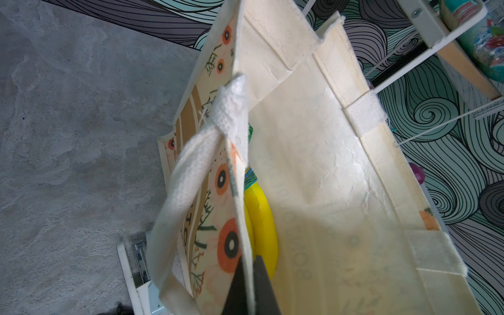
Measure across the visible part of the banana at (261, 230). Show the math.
Real size ≈ 4.0 cm
Edge pixels: (253, 232), (275, 228)
Size in pixels = √((275 - 253)² + (232 - 228)²) = 22 px
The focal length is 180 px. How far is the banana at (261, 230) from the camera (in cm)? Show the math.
Depth = focal length · real size / size in pixels = 180 · 4.0 / 22 = 32.7 cm
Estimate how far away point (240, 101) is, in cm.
8.1
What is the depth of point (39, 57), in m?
0.306
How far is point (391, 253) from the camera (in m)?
0.209
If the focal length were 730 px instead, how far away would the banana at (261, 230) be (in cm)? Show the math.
Depth = focal length · real size / size in pixels = 730 · 4.0 / 22 = 132.7 cm
